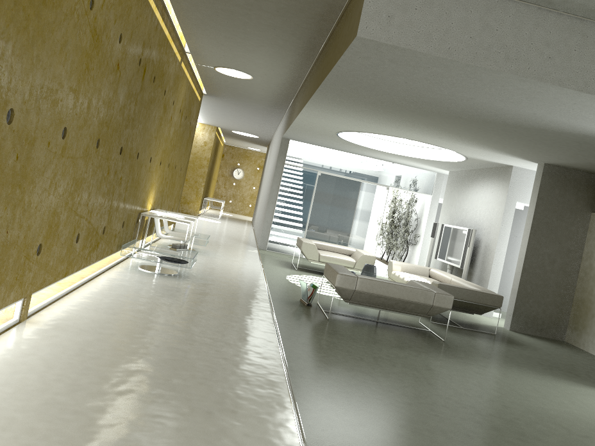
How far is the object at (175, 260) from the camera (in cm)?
752.5
